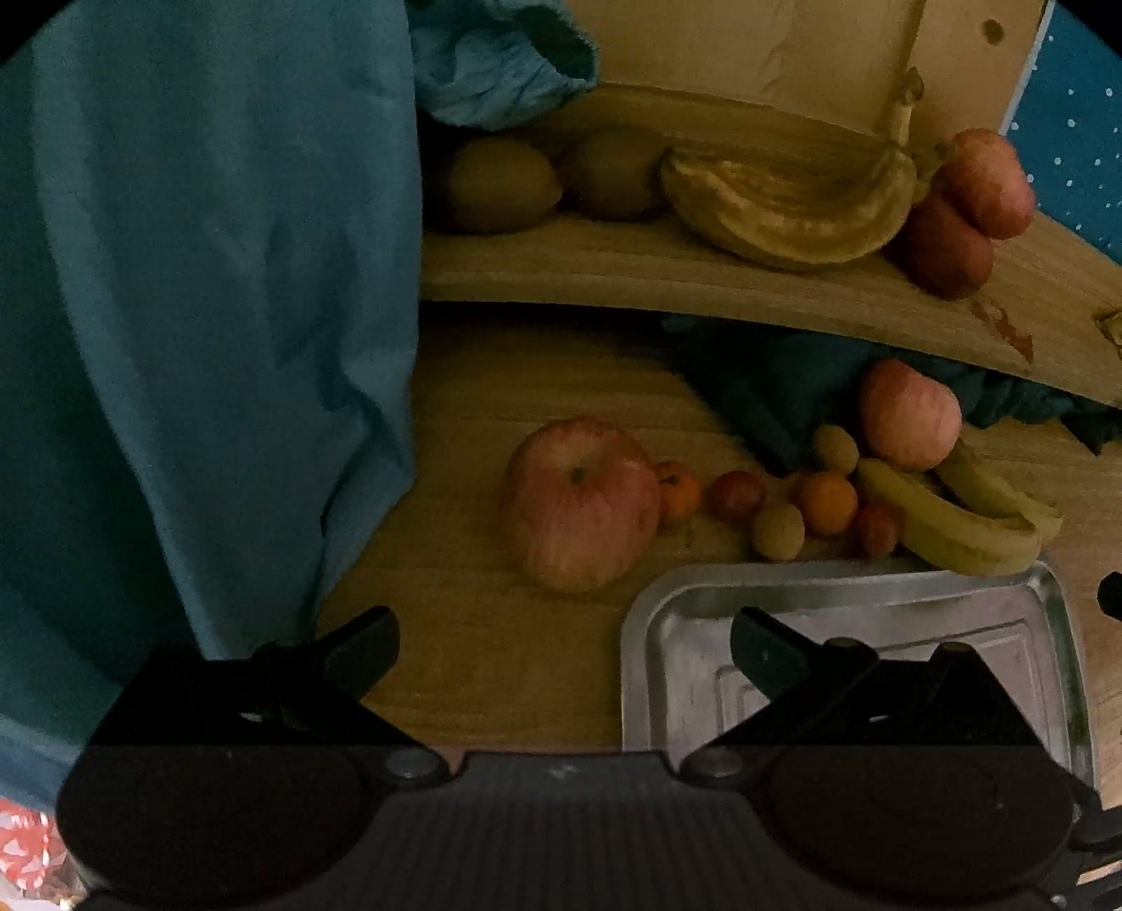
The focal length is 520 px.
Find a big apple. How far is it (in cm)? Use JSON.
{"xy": [578, 505], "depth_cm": 18.0}
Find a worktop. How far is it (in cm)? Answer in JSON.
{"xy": [456, 631], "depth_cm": 20.2}
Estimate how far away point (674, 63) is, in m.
0.213
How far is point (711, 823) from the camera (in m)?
0.046
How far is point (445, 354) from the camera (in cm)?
27.7
